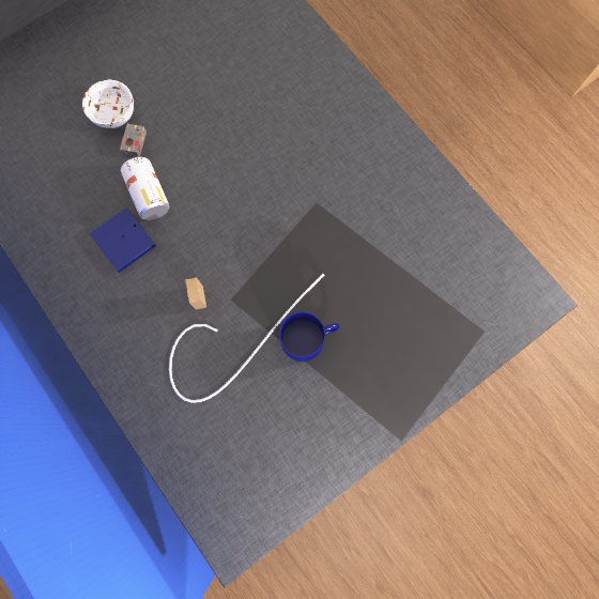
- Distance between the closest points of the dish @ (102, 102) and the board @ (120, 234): 0.19m
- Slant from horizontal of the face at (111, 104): 0 deg
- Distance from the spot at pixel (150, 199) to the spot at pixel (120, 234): 0.11m
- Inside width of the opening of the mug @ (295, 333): 0.08m
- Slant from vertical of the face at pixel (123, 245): 89 deg
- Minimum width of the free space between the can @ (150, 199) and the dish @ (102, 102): 0.11m
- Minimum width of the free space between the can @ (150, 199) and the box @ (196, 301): 0.18m
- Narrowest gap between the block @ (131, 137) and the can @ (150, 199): 0.03m
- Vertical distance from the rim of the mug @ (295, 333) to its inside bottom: 0.07m
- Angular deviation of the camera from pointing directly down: 13 deg
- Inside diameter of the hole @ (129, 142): 0.02m
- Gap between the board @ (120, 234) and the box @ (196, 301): 0.12m
